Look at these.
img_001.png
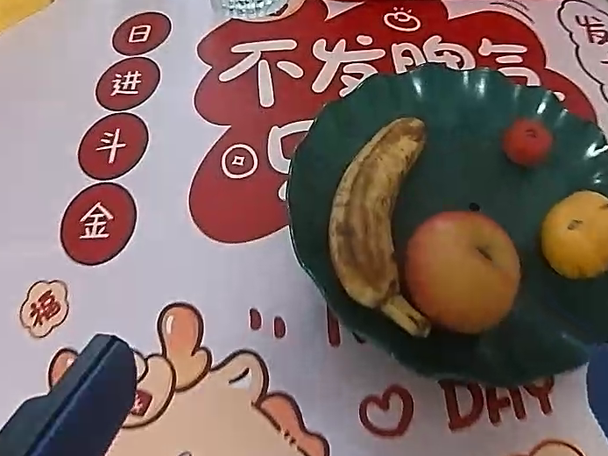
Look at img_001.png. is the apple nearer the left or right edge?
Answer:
right
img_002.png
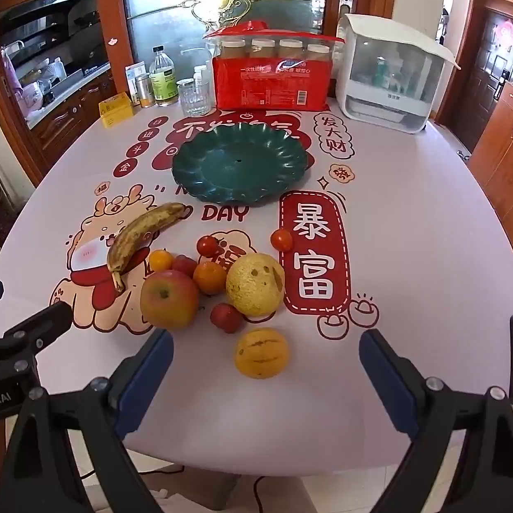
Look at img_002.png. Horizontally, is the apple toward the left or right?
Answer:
left
